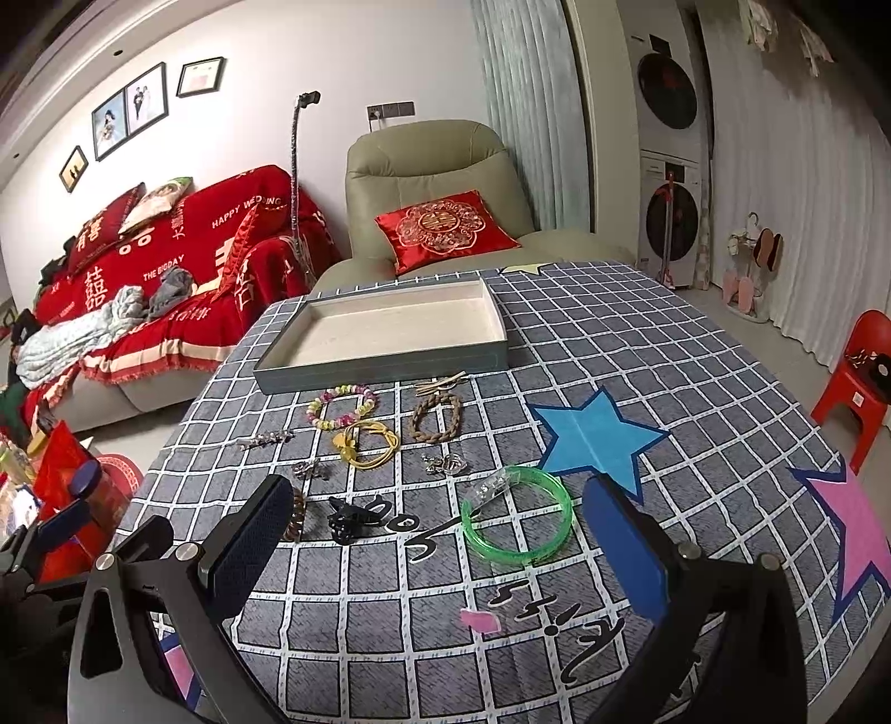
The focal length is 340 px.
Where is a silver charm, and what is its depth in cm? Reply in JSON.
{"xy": [453, 463], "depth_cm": 26.0}
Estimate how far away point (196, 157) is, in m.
1.294
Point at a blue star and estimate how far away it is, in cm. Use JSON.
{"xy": [592, 438], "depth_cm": 26.3}
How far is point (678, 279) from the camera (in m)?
1.745
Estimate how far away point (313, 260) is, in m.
1.342
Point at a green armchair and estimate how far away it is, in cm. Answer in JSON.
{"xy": [397, 167], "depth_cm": 123.8}
